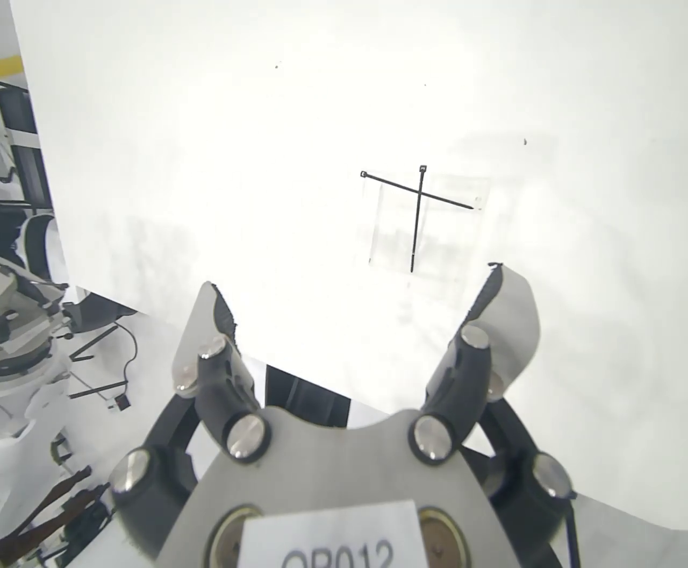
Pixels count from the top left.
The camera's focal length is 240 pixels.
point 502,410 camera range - 7.8 cm.
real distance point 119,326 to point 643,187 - 271.9 cm.
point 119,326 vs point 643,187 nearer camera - Point 643,187.
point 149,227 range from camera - 38.3 cm.
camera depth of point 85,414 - 243.0 cm.
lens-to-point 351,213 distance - 25.6 cm.
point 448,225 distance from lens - 22.3 cm.
